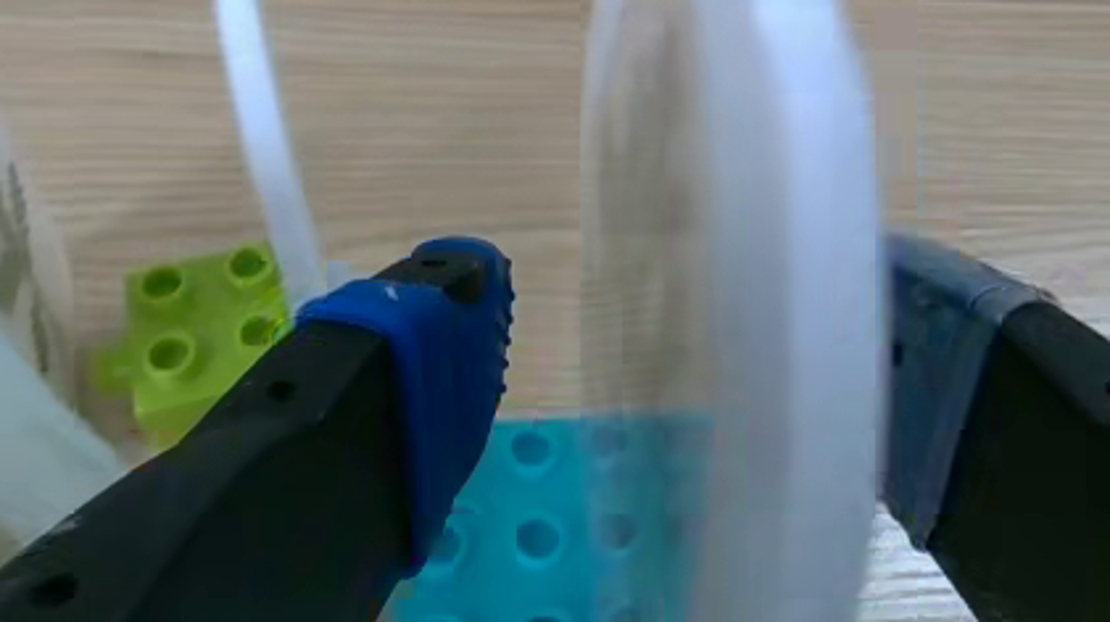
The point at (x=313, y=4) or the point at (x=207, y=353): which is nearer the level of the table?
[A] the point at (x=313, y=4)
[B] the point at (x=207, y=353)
[A] the point at (x=313, y=4)
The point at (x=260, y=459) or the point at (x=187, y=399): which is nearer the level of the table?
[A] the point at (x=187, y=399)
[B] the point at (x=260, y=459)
[A] the point at (x=187, y=399)
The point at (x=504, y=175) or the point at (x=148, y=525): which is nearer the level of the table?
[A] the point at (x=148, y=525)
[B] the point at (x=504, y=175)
[B] the point at (x=504, y=175)
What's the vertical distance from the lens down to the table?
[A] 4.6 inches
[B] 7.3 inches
[B] 7.3 inches
